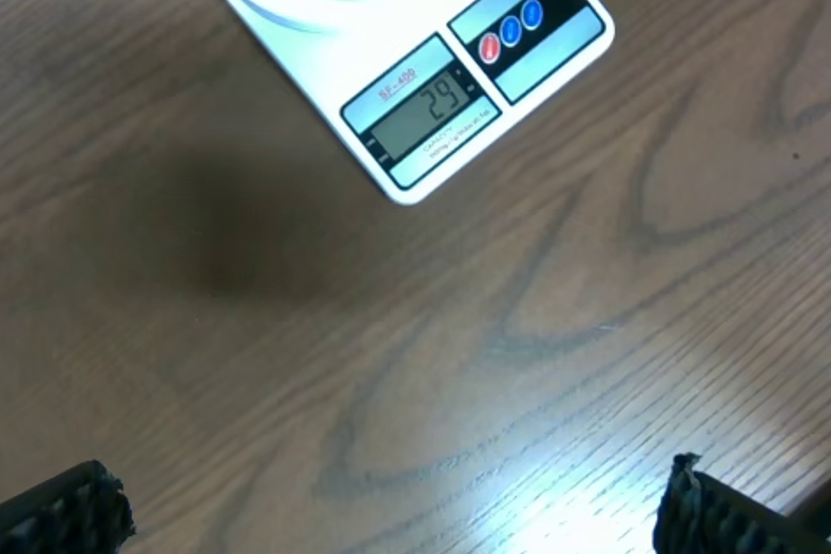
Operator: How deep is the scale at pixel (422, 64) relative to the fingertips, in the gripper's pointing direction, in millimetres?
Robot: It's 251 millimetres.
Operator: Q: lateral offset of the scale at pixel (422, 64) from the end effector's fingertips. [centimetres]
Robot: About 1.5 centimetres to the right.
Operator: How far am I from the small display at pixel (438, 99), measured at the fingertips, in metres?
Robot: Approximately 0.247 metres.
